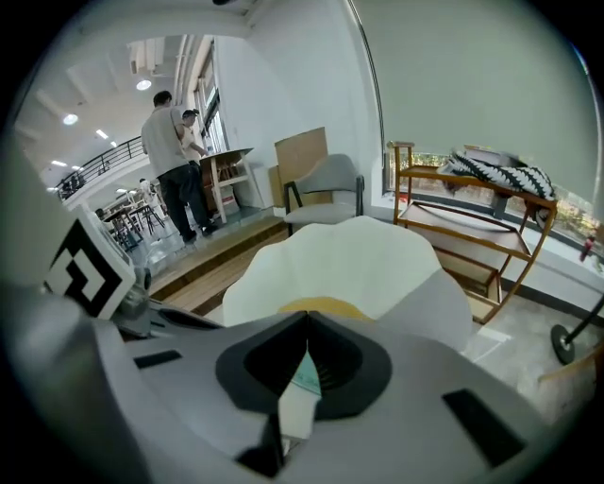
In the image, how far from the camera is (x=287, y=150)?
124.6 cm

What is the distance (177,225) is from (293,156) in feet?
4.335

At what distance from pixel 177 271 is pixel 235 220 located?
81.7cm

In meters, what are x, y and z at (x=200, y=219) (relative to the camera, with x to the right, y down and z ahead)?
(-1.000, -0.216, 1.173)

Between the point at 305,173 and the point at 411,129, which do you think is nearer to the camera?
the point at 411,129

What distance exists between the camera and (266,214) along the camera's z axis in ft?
5.746

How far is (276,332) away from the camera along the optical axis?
6.4cm

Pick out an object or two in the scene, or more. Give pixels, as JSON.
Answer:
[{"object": "book", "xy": [308, 379]}]

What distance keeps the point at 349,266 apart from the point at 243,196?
1995mm

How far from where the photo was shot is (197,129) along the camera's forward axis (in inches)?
139.86

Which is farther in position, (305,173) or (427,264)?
(305,173)

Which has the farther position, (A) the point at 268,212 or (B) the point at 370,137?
(A) the point at 268,212

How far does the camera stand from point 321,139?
0.979 meters

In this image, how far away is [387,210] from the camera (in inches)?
35.13

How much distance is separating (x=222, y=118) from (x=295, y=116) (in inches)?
111.85

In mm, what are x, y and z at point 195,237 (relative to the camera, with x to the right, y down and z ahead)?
(-1141, -50, 1273)

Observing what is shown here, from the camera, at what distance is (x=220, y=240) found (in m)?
1.340

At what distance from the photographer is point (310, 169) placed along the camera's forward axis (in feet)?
3.875
